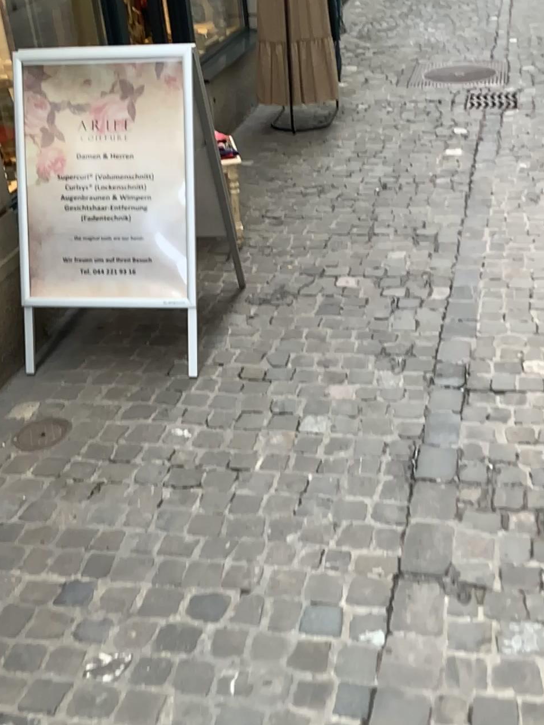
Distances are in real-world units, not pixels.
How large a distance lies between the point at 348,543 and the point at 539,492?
0.56m

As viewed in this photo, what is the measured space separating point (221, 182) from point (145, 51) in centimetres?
77

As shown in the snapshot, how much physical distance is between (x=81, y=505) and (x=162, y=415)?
50 cm

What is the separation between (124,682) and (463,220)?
2.99 m

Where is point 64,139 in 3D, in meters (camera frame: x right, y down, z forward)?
(-0.74, -0.79, 3.22)

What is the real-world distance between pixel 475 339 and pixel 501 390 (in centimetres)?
38

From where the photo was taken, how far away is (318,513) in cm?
250

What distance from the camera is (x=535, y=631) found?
205cm

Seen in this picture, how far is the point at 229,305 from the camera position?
376 centimetres

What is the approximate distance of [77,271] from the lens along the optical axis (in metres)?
3.29

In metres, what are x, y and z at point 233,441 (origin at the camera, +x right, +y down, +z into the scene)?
(-0.12, 0.25, 2.87)

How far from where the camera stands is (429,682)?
1.96 metres

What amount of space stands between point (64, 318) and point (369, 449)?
4.65 feet

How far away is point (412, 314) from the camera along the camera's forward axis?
3.56 m

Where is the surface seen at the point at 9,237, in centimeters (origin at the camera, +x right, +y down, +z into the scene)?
(-94, -45, 328)

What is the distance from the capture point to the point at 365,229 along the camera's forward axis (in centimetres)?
438

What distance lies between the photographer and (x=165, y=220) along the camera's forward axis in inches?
126

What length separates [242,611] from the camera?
7.22ft
